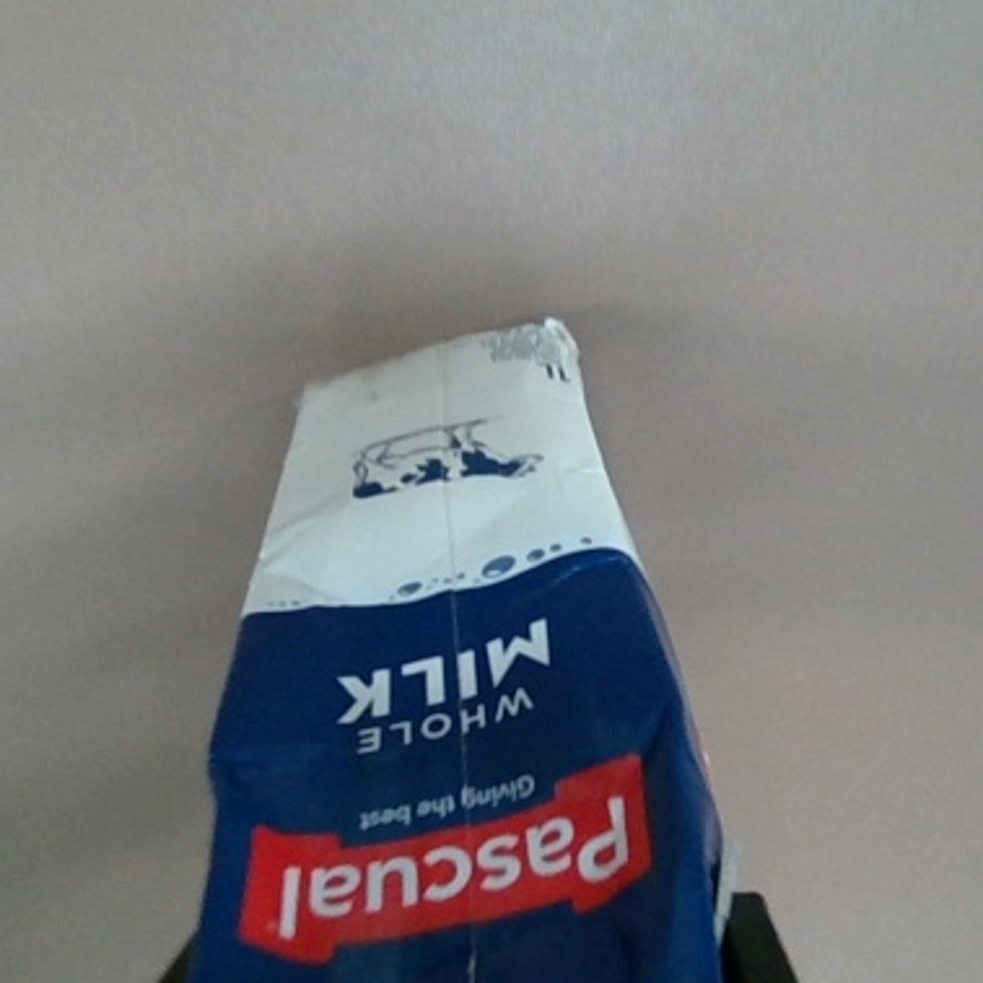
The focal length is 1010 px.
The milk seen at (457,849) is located 3.8 centimeters from the end effector's fingertips.
